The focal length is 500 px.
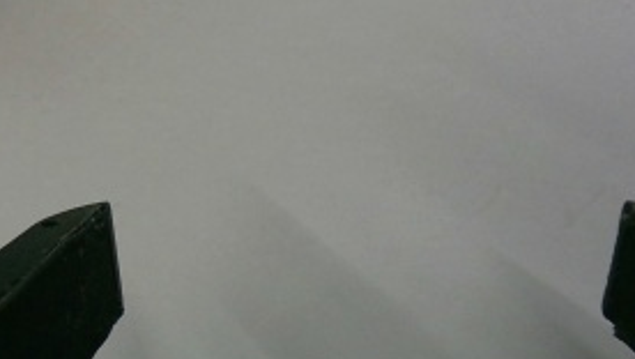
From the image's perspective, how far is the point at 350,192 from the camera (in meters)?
0.14

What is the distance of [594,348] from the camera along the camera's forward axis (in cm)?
11.0

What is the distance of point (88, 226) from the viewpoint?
0.264ft

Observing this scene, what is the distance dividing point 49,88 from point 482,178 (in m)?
0.15

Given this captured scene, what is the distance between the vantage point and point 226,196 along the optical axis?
143 millimetres

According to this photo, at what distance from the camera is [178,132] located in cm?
15.7

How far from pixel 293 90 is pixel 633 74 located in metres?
0.10

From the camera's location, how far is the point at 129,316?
12.8 cm

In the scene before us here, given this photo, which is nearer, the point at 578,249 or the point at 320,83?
the point at 578,249

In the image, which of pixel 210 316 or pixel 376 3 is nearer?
pixel 210 316

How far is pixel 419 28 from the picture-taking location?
0.17 metres

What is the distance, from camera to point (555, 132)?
0.457ft

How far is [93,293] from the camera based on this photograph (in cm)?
8.1

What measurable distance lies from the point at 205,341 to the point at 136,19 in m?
0.13

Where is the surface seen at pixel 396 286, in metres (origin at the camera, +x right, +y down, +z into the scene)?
(0.020, 0.026, 0.123)

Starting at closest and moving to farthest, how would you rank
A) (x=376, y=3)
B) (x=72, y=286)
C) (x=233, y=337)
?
(x=72, y=286) → (x=233, y=337) → (x=376, y=3)

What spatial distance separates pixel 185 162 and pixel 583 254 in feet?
0.36

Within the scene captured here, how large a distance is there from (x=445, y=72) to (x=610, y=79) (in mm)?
47

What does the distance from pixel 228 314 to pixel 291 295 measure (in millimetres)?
16

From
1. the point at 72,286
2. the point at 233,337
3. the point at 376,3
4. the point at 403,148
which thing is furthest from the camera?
the point at 376,3

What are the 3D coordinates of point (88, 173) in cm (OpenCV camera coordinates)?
(-7.1, -0.2, 15.4)

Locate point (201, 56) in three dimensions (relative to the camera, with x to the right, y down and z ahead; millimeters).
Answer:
(-40, -43, 174)
